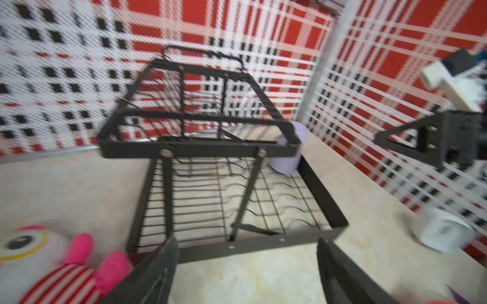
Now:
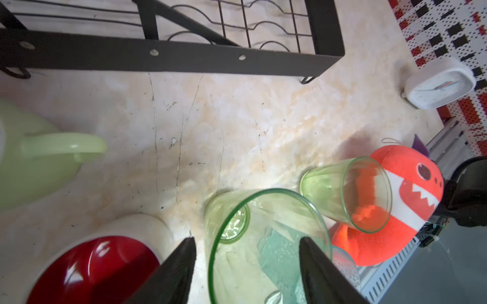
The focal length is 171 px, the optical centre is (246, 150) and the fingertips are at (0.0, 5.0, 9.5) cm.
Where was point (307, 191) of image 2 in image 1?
out of view
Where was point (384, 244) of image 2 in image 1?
out of view
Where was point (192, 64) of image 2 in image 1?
[250, 248]
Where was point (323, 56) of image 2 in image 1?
[335, 228]
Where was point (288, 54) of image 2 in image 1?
[311, 232]
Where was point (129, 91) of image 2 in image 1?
[206, 274]
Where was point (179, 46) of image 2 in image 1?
[246, 241]
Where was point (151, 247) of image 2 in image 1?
out of view
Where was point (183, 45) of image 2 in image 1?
[248, 240]
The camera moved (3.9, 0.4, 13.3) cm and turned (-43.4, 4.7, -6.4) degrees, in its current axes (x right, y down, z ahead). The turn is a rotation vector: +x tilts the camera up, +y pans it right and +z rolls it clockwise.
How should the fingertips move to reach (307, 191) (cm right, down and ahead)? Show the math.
In image 1: out of view, so can't triangulate
Depth by eye ≈ 25.7 cm
Right of the camera ≈ 9.1 cm
Down from the camera ≈ 5.8 cm
From the fingertips = (right, down, depth) - fingertips = (9.1, 5.8, 25.7) - (0.0, 5.0, 9.5) = (9.1, 0.8, 16.2) cm
Would the fingertips close on that exact spot? no
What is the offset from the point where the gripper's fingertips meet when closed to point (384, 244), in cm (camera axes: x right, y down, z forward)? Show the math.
In image 1: out of view, so can't triangulate
Depth by eye ≈ 23.2 cm
Right of the camera ≈ 18.8 cm
Down from the camera ≈ 12.0 cm
From the fingertips = (right, down, depth) - fingertips = (18.8, 12.0, 23.2) - (0.0, 5.0, 9.5) = (18.8, 7.0, 13.7) cm
Would the fingertips close on that exact spot? no
